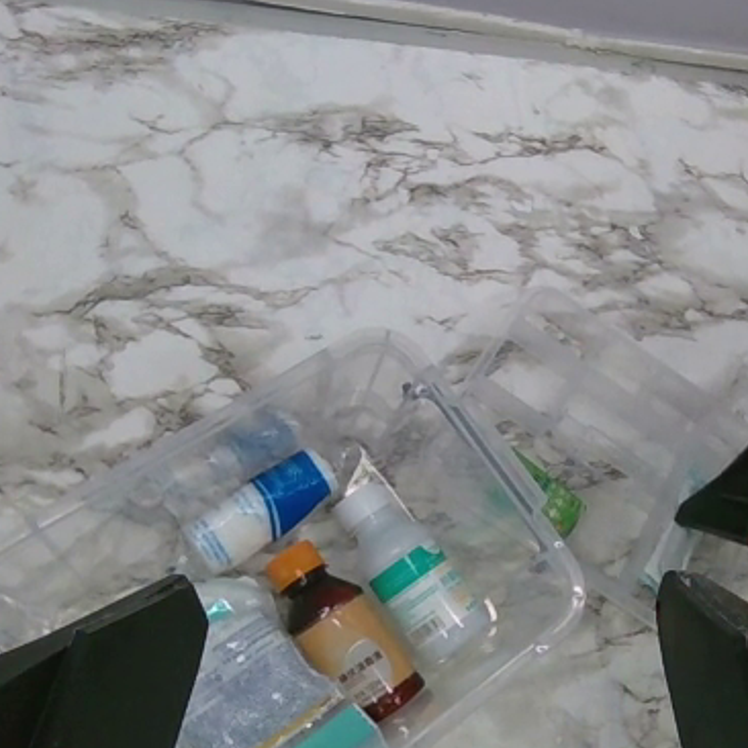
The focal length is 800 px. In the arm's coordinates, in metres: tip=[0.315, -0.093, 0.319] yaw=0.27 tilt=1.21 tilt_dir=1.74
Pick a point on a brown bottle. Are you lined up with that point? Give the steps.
Brown bottle: pixel (340, 632)
Going straight down, the gripper lands at: (310, 693)
Offset right in the image ≈ 0.012 m
Offset up in the image ≈ 0.030 m
Image right, in the arm's axes = (cos(yaw), sin(yaw)) = (cos(0.27), sin(0.27)) = (0.964, 0.267)
Image up, in the arm's axes = (-sin(yaw), cos(yaw)) = (-0.267, 0.964)
Move = offset right × image right + offset up × image up = 0.012 × (0.964, 0.267) + 0.030 × (-0.267, 0.964) = (0.004, 0.032) m
New position = tip + move = (0.315, -0.093) + (0.004, 0.032) = (0.319, -0.061) m
Length of the move = √(0.004² + 0.032²) = 0.032 m
Lined up (within 0.02 m)? 0.032 ≥ 0.02, so no
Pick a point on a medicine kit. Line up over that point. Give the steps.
Medicine kit: pixel (385, 532)
Going straight down, the gripper lands at: (310, 693)
Offset right in the image ≈ 0.035 m
Offset up in the image ≈ 0.084 m
Image right, in the arm's axes = (cos(yaw), sin(yaw)) = (cos(0.27), sin(0.27)) = (0.964, 0.267)
Image up, in the arm's axes = (-sin(yaw), cos(yaw)) = (-0.267, 0.964)
Move = offset right × image right + offset up × image up = 0.035 × (0.964, 0.267) + 0.084 × (-0.267, 0.964) = (0.011, 0.090) m
New position = tip + move = (0.315, -0.093) + (0.011, 0.090) = (0.326, -0.003) m
Length of the move = √(0.011² + 0.090²) = 0.091 m
Lined up before moving (within 0.02 m)? 0.091 ≥ 0.02, so no
